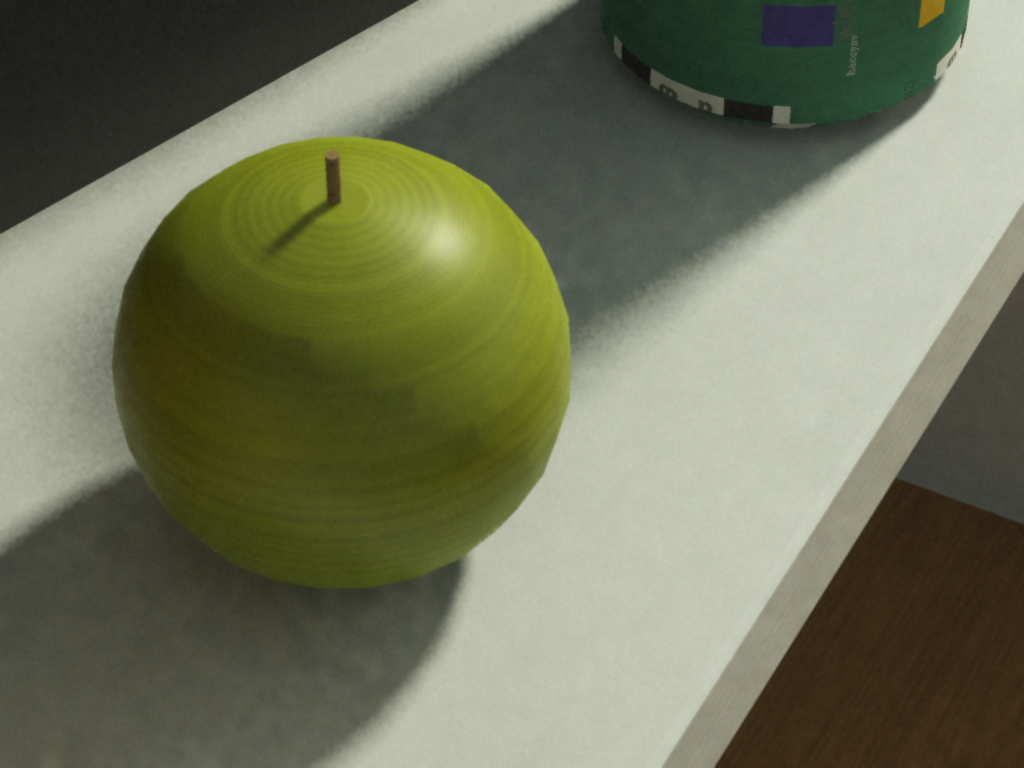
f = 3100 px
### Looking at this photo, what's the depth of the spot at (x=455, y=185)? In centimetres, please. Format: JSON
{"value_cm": 54.6}

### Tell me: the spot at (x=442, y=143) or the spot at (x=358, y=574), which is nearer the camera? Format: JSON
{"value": "spot at (x=358, y=574)"}

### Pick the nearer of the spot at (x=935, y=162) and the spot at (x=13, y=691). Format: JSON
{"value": "spot at (x=13, y=691)"}

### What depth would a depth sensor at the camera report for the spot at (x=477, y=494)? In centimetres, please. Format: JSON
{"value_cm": 53.7}

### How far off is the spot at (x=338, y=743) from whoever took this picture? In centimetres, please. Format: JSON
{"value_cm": 54.5}

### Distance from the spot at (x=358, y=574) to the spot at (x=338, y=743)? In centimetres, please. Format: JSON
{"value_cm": 3.0}

